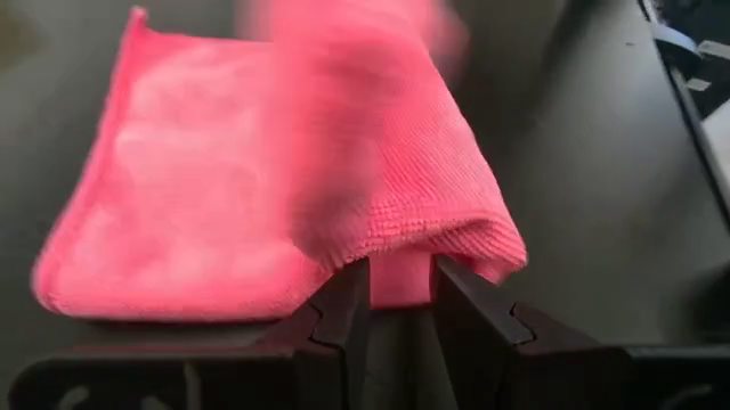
What's the distance between pixel 686,140 and pixel 491,361 in millimetres? A rough figure will do. Tell me briefly.
A string stretched from pixel 686,140 to pixel 491,361 would measure 222 mm.

Which sits closer to the camera, pixel 491,361 or pixel 100,232, in this frame? Tell me briefly.
Checking pixel 491,361 against pixel 100,232, the one with less depth is pixel 491,361.

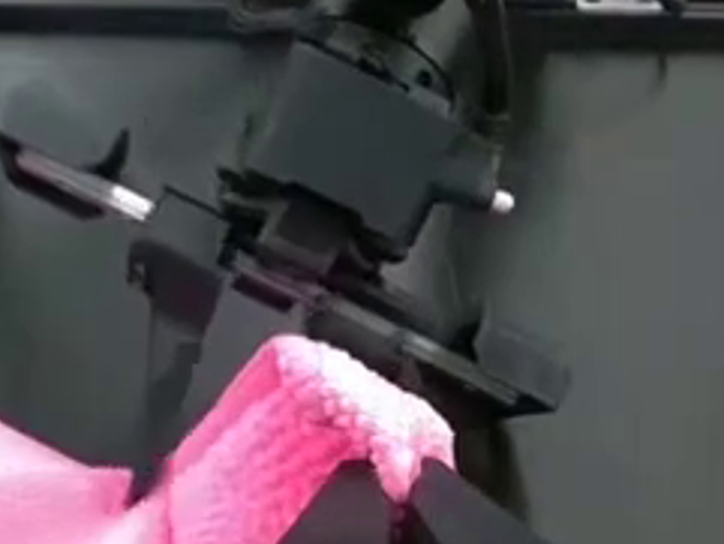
What's the distance between pixel 346,473 and pixel 467,154 in millimetres? A rough figure will do. Tell me briefly.
A string stretched from pixel 346,473 to pixel 467,154 would measure 151 mm.

Which sits closer to the camera, pixel 467,154 or pixel 560,296, in this frame? Tell me briefly.
Checking pixel 467,154 against pixel 560,296, the one with less depth is pixel 467,154.

